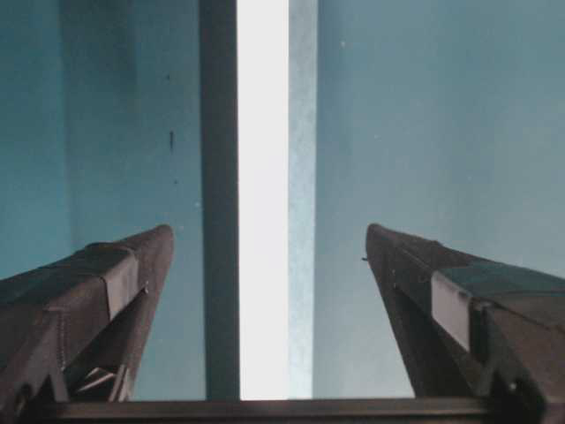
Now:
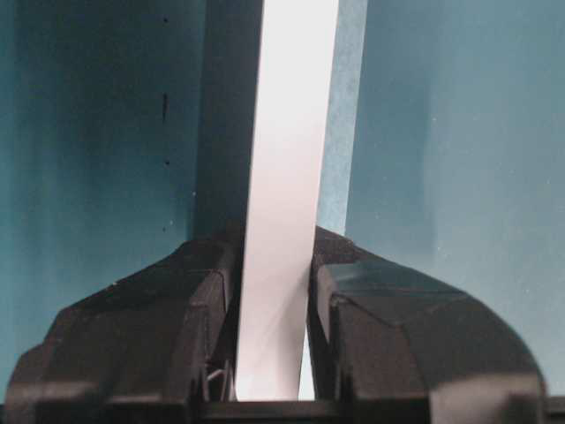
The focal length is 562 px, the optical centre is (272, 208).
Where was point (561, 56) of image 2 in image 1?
[470, 78]
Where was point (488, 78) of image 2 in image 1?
[415, 98]
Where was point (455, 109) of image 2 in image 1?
[392, 124]
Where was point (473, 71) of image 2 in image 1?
[403, 94]
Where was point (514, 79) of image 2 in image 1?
[435, 97]
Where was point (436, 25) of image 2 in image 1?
[372, 62]
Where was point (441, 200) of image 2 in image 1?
[388, 193]
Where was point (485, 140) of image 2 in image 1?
[417, 145]
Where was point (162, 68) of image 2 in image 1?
[169, 110]
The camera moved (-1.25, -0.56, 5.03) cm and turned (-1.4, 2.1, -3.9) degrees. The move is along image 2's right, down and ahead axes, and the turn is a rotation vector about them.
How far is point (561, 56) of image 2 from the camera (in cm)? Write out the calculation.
Same point in image 1: (470, 78)
Lens distortion: small
Corrected for the turn = (470, 78) rotated by (1.4, -2.1, 3.9) degrees = (457, 78)
Parallax in x = 457 - 561 = -104 px
Pixels from centre = 457 - 272 = 185 px
Depth = (focal length × move right - pixels from centre × move ahead) / parallax = (562 × (-1.25) - 185 × 5.03) / (-104) = (-702.5 - 930.55) / (-104) = -1633.05 / (-104) = 15.7 cm
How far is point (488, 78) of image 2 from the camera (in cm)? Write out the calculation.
Same point in image 1: (415, 98)
Lens distortion: small
Corrected for the turn = (415, 98) rotated by (1.4, -2.1, 3.9) degrees = (401, 94)
Parallax in x = 401 - 488 = -87 px
Pixels from centre = 401 - 272 = 129 px
Depth = (focal length × move right - pixels from centre × move ahead) / parallax = (562 × (-1.25) - 129 × 5.03) / (-87) = (-702.5 - 648.87) / (-87) = -1351.37 / (-87) = 15.5 cm
